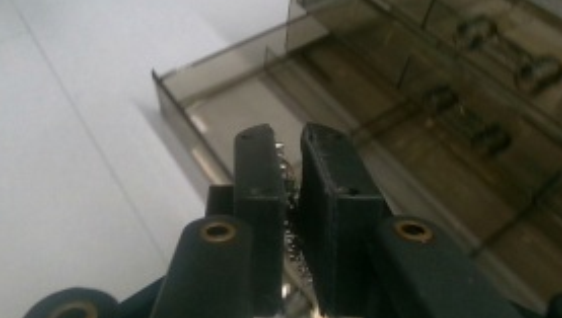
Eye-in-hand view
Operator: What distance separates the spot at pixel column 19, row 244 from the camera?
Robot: I'd say 184 mm.
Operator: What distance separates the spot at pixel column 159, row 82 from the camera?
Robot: I'd say 207 mm.
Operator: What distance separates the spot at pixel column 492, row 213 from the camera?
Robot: I'd say 207 mm.
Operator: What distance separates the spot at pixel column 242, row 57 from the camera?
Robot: I'd say 239 mm.
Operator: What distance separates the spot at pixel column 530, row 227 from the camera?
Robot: I'd say 194 mm.
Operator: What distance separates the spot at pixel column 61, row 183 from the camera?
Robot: I'd say 203 mm.
